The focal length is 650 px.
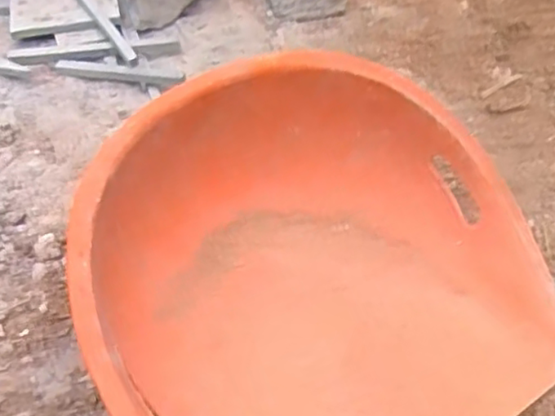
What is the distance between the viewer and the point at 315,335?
660 millimetres

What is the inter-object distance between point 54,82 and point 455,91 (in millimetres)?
542

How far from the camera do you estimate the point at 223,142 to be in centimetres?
68.3

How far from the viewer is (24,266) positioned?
673mm

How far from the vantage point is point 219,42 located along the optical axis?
924 mm

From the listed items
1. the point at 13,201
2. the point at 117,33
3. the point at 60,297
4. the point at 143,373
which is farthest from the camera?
the point at 117,33

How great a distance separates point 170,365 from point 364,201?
28.8cm

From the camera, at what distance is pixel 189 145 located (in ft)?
2.155

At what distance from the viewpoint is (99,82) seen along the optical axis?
0.873m

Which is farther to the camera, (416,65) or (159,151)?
(416,65)

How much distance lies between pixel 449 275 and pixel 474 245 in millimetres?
40

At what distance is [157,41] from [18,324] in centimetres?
45.8

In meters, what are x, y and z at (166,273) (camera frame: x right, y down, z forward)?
(-0.119, 0.071, 0.685)

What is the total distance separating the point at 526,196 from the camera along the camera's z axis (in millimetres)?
812

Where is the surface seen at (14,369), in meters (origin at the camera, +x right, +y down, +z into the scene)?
(-0.255, 0.156, 0.601)

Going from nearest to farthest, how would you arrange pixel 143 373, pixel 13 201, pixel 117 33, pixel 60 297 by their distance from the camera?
pixel 143 373
pixel 60 297
pixel 13 201
pixel 117 33

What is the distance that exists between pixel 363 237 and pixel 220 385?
236mm

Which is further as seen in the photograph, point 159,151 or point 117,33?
point 117,33

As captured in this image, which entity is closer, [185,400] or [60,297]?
[185,400]

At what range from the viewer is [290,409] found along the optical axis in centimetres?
60.0

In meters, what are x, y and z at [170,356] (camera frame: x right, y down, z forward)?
(-0.104, 0.144, 0.614)

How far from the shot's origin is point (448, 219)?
0.703 metres

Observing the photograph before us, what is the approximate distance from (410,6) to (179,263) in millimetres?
529
